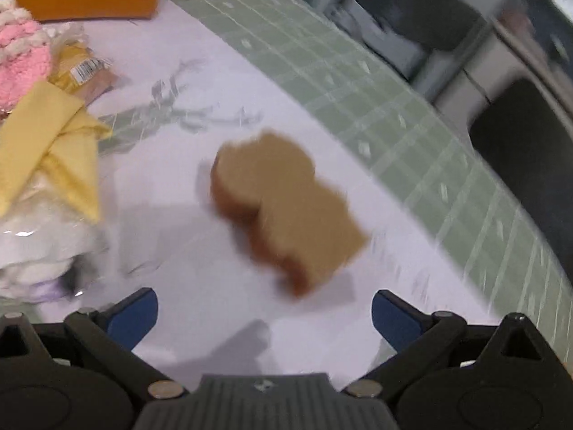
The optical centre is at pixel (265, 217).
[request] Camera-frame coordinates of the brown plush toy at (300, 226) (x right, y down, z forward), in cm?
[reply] (2.1, 1.0, 21.6)
